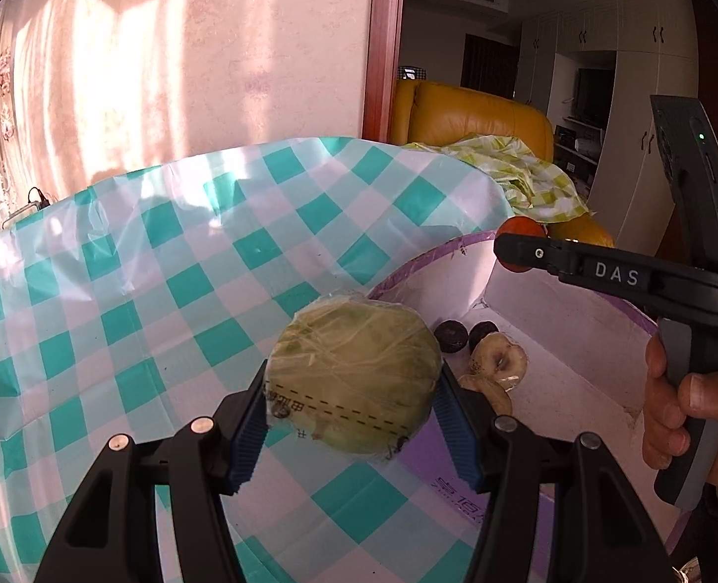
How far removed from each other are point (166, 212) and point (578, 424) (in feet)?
1.966

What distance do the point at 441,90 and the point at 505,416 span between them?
4.690ft

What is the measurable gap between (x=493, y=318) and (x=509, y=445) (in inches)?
13.32

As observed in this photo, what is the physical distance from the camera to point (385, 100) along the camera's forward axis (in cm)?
59.8

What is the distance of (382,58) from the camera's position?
0.533 meters

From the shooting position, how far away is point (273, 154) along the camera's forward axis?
0.459 meters

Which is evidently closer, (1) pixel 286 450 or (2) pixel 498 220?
(1) pixel 286 450

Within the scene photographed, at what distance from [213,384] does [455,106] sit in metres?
1.344

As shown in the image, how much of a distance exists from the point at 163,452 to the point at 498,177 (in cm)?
115.5

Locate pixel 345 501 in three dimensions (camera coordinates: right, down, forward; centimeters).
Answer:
(-1.0, 16.4, 19.8)

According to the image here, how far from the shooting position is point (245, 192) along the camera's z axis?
17.28 inches

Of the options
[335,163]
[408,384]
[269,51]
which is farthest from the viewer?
[269,51]

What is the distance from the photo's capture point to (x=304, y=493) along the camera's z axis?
20.0 centimetres

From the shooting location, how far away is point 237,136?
2.251 feet

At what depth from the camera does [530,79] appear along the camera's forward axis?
93.57 inches

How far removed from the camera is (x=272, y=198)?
454mm

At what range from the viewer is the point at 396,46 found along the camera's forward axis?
1.714 ft

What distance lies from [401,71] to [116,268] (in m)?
3.894

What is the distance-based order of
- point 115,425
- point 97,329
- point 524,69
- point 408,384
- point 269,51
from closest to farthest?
point 408,384 < point 115,425 < point 97,329 < point 269,51 < point 524,69

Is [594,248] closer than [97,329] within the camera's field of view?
Yes

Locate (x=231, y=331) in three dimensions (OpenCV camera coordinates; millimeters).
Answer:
(-147, 47, 330)

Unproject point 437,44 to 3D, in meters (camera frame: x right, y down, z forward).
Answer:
(1.125, -3.508, 3.190)

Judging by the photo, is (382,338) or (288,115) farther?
(288,115)
